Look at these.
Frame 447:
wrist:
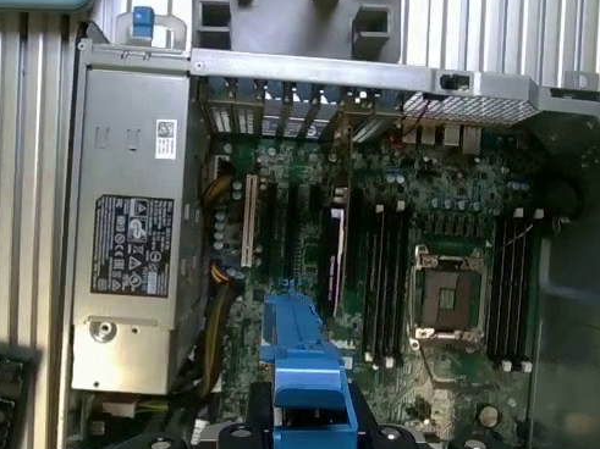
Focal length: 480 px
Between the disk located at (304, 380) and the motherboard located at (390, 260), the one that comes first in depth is the disk.
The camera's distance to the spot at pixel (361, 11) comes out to 0.459m.
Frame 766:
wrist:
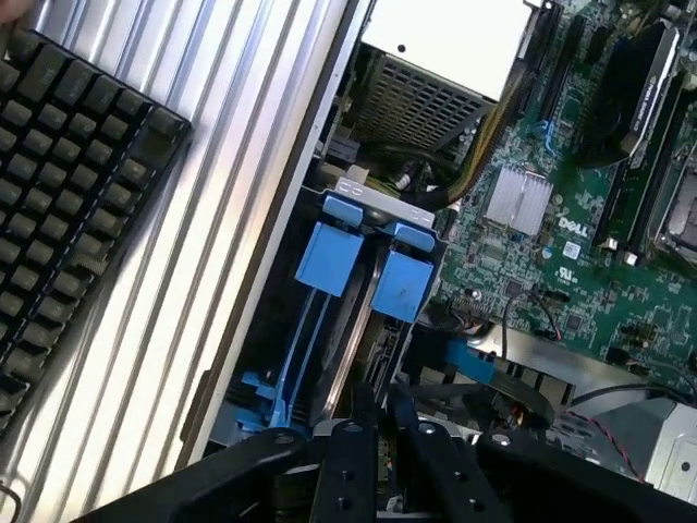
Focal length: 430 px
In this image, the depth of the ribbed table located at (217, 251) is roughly 0.329m.
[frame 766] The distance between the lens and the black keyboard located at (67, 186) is 0.285m.
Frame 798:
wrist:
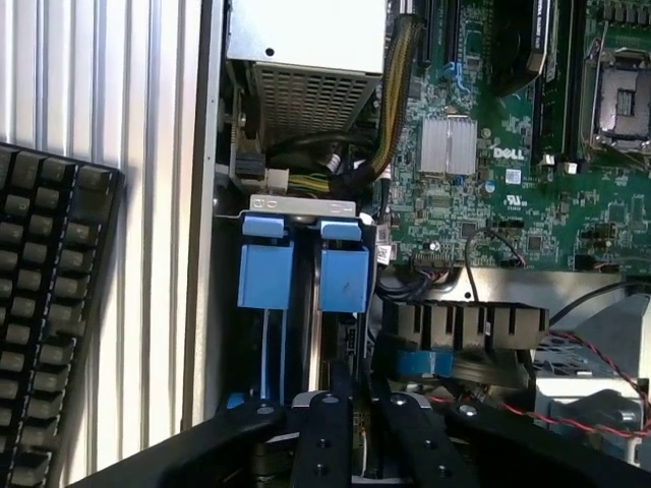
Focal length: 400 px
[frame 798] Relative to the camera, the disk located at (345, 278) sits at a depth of 0.171m.
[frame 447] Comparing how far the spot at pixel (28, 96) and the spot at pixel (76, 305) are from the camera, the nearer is the spot at pixel (76, 305).
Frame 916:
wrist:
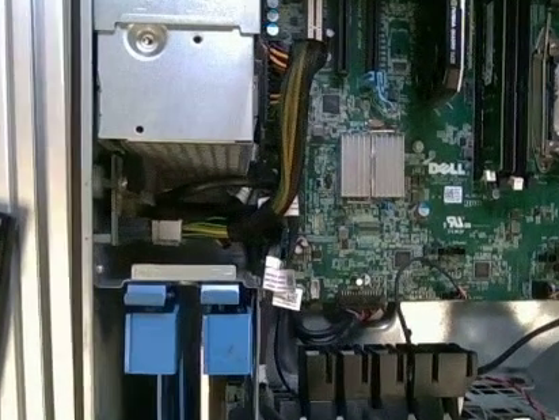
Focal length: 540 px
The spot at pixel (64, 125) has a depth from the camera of 0.383m.
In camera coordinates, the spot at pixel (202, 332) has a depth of 0.226m.
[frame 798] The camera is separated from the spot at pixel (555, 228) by 0.330m.
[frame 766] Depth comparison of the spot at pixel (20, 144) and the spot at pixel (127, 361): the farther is the spot at pixel (127, 361).
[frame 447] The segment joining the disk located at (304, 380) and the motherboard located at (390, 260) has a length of 0.355m.
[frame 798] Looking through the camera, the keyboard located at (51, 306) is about 0.275m away.
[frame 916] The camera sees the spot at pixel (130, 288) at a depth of 0.224m.
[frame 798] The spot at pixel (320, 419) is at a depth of 0.099m.
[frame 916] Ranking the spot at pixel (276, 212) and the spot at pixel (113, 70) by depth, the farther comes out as the spot at pixel (276, 212).
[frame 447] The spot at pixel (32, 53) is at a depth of 0.466m.
